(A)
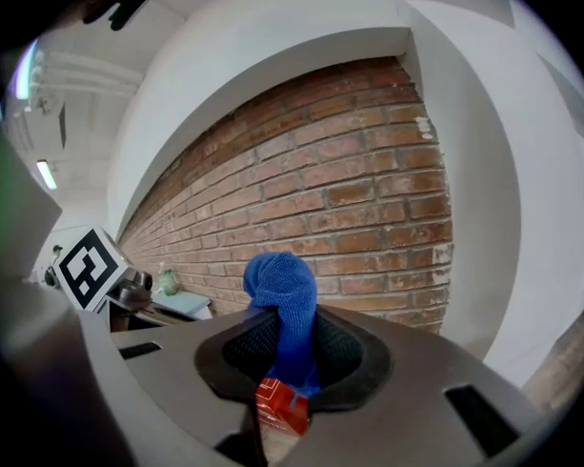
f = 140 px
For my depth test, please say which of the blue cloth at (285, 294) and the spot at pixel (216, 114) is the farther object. The spot at pixel (216, 114), I'd say.
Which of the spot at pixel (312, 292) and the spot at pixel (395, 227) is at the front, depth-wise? The spot at pixel (312, 292), by the look of it.
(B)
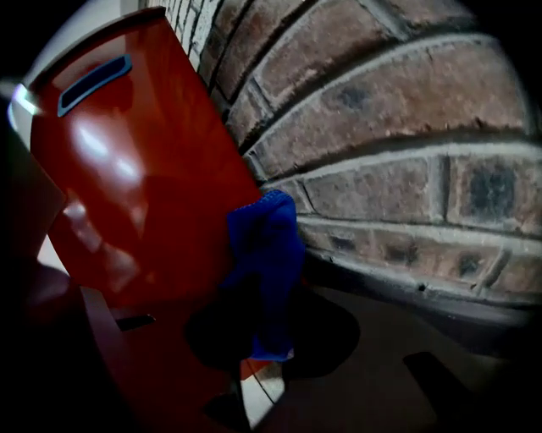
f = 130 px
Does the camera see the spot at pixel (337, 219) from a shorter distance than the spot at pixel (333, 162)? No.
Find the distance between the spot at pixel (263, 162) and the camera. Somewhere near 15.9 centimetres.
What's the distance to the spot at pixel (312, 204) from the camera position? I'd say 13.9 centimetres.
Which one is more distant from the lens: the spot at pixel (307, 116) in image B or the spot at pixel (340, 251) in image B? It's the spot at pixel (340, 251) in image B.
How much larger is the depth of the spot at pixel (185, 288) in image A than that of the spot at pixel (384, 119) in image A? Estimated 47.9 centimetres.
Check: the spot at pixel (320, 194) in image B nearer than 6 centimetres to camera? No.
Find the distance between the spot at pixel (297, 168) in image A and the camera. The depth is 36.4 centimetres.
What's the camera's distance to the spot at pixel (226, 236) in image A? Estimated at 50.4 centimetres.
